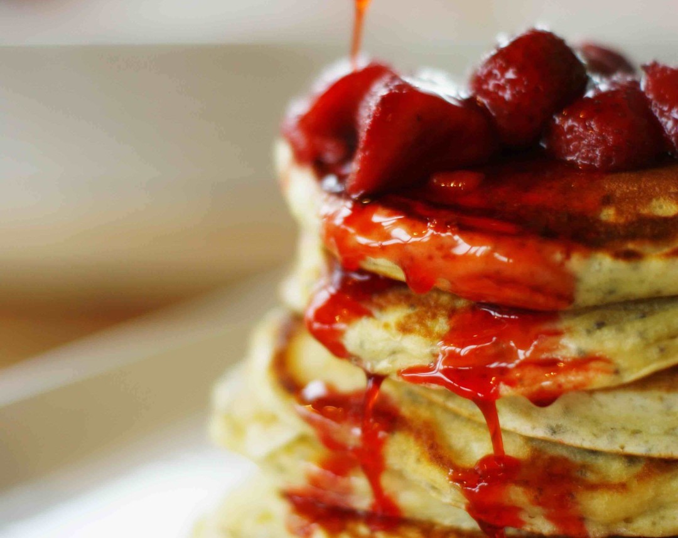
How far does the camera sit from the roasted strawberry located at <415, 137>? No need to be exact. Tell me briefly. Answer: Maybe 8 in.
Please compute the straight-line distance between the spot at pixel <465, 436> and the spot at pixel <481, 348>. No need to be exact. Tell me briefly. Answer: Around 1 in, point to point.
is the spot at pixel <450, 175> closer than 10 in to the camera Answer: Yes
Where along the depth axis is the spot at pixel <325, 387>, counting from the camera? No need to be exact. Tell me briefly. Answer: That's 10 in.
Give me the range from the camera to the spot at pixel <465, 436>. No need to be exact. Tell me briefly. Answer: Approximately 9 in.
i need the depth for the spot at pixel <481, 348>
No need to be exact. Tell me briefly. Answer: 8 in, roughly.
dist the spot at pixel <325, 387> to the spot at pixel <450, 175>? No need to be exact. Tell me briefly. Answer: Approximately 2 in.
